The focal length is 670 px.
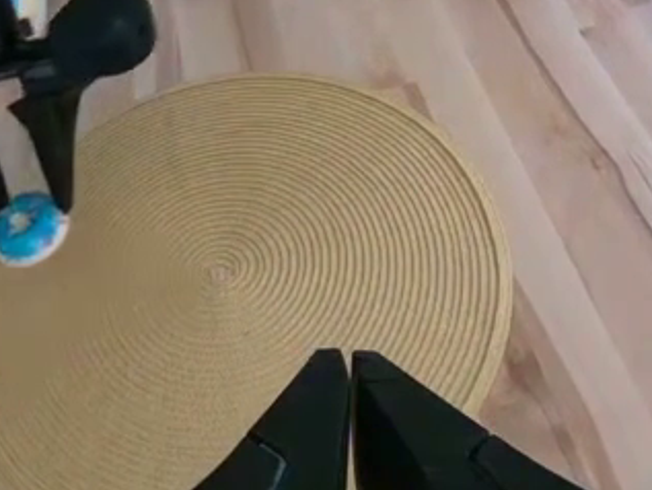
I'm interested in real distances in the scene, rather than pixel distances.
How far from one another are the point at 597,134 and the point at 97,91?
390 millimetres

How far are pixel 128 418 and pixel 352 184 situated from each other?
213mm

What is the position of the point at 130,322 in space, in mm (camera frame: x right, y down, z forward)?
(-126, 50, 424)

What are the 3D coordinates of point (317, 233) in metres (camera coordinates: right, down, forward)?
(-0.006, -0.007, 0.446)

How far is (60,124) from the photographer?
1.159 feet

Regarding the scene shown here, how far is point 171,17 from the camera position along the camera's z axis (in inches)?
23.48

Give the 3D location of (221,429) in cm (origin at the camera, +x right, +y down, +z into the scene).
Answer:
(-6.1, 10.6, 37.9)

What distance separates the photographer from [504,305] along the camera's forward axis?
1.321 ft

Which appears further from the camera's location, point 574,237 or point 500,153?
point 500,153

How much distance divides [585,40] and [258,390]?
36.2cm

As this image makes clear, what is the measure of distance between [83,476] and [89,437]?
23mm

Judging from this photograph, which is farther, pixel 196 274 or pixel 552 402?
pixel 196 274

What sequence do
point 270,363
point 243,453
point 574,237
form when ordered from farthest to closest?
point 574,237, point 270,363, point 243,453

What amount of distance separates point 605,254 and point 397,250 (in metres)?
0.127

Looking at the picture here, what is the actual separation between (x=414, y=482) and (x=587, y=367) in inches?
13.27

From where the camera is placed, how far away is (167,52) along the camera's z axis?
22.47 inches

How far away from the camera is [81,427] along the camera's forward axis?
1.275 ft

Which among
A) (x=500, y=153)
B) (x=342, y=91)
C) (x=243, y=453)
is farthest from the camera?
(x=342, y=91)

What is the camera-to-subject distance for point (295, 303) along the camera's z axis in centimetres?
41.9

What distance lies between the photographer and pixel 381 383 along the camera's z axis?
0.093 m

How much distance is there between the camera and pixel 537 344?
39.1cm

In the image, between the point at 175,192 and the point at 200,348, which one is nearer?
the point at 200,348

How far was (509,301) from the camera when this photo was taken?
1.327 feet
